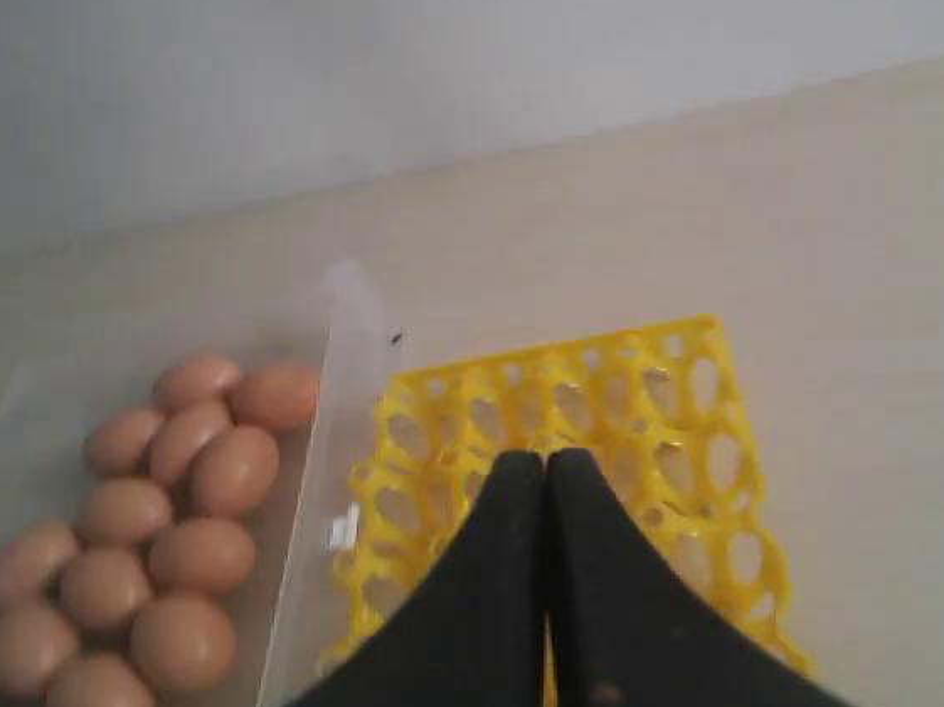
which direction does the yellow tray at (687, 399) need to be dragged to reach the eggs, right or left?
left
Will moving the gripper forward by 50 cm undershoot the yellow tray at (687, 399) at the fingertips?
Nope
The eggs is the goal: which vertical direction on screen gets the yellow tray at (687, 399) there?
down
